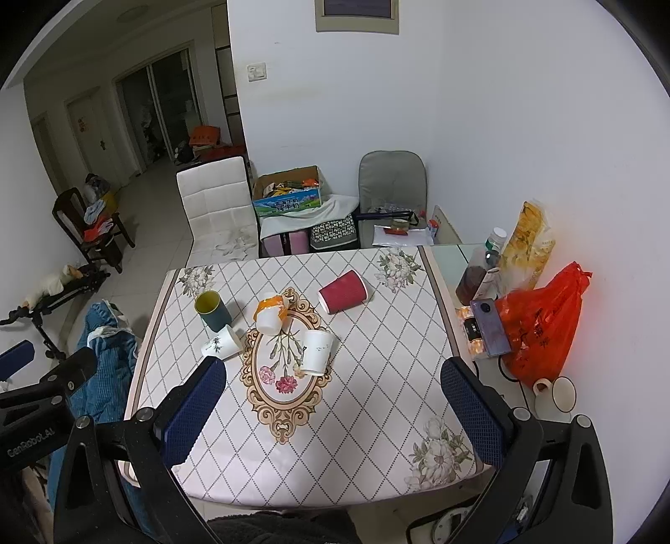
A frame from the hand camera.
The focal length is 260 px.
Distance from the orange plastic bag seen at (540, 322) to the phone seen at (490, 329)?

Roughly 13.0cm.

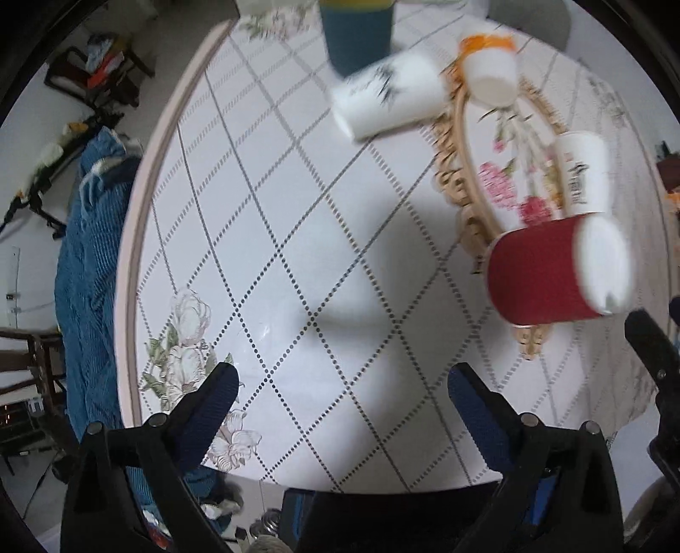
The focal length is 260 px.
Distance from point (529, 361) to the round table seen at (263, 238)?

Roughly 25.5cm.

